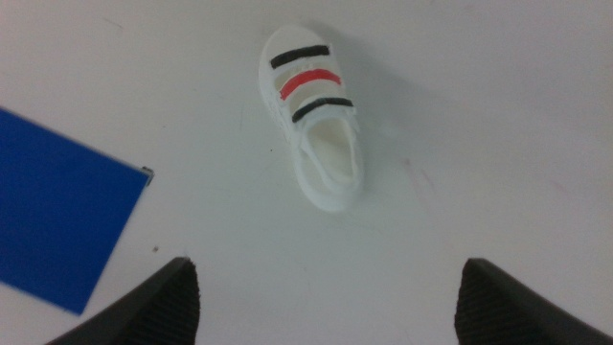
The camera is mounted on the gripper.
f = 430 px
How far in the gripper's pointing direction does the shoe lie beyond the fingertips, in inches? Reply in plain English.
Answer: 6.9 in ahead.
For the fingers to point straight at the shoe, how much horizontal and vertical travel is needed, in inches? Reply in plain English.
Answer: Move the gripper 0.0 in to the left and 0.5 in up.
